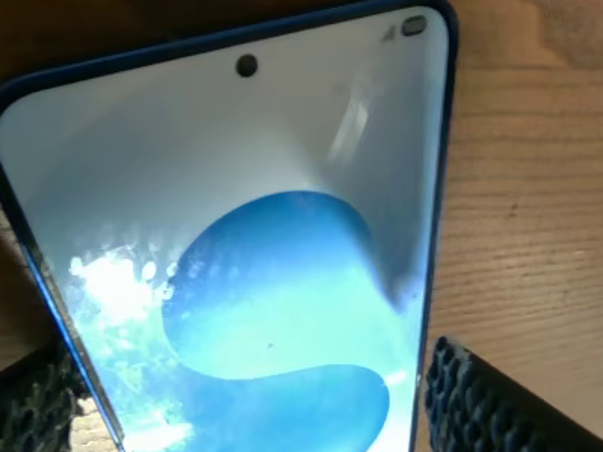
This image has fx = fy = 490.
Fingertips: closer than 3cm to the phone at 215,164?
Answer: no
